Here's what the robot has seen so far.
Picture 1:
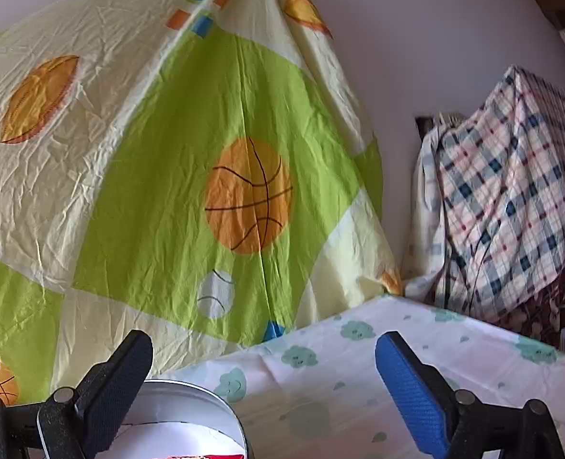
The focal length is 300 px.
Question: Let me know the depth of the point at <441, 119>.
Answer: Roughly 57.1 centimetres.

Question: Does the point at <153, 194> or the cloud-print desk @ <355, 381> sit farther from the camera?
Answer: The point at <153, 194>.

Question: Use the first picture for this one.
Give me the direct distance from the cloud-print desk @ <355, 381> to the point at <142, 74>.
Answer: Roughly 48.7 centimetres.

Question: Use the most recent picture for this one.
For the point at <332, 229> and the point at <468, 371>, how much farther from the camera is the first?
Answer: Roughly 22.1 centimetres.

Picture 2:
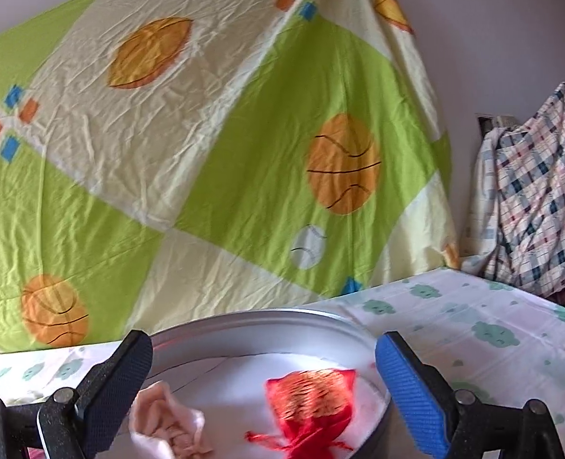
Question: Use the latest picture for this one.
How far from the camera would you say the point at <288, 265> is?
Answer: Roughly 47.4 centimetres.

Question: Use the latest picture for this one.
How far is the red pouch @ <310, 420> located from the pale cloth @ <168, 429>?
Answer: Roughly 12.1 centimetres.

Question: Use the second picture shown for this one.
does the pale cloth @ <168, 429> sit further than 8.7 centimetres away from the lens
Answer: Yep.

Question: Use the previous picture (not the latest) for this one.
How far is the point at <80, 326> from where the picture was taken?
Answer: Roughly 34.2 centimetres.

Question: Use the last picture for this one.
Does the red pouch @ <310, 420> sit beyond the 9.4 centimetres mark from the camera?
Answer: Yep.

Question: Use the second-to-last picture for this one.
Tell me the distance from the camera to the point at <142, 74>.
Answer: Roughly 35.1 centimetres.

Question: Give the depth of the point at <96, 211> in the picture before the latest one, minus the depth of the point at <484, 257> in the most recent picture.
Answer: -15.6 centimetres.

